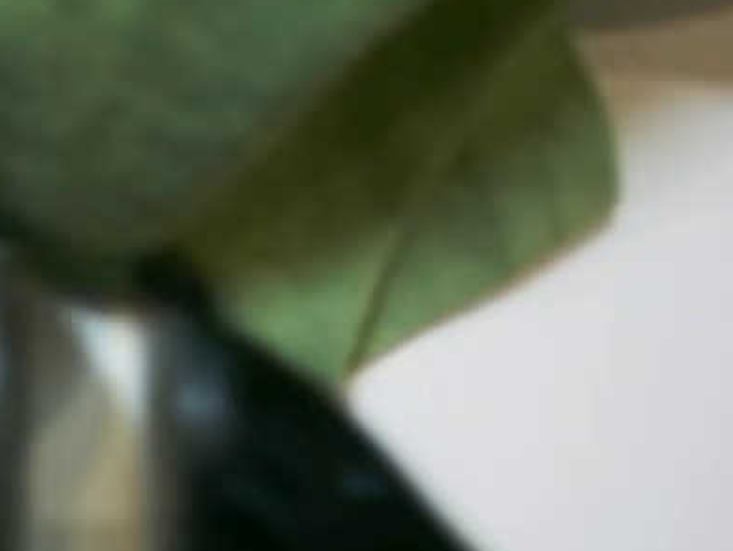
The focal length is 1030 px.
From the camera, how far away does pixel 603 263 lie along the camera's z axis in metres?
0.139

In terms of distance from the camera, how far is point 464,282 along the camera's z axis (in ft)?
0.443

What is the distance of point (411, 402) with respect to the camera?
0.137m

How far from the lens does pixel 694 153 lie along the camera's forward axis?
0.138 metres

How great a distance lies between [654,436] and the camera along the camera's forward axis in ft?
0.489

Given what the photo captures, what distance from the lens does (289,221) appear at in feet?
0.378

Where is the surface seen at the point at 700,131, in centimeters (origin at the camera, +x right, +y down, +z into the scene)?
(3.6, -1.6, 13.7)

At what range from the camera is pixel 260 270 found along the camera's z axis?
114 millimetres

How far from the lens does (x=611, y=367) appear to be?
0.143m

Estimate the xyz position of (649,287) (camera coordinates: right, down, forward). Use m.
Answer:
(0.033, 0.002, 0.141)

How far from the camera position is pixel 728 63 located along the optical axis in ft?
0.458

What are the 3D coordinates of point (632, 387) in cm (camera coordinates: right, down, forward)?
(3.2, 1.5, 14.5)
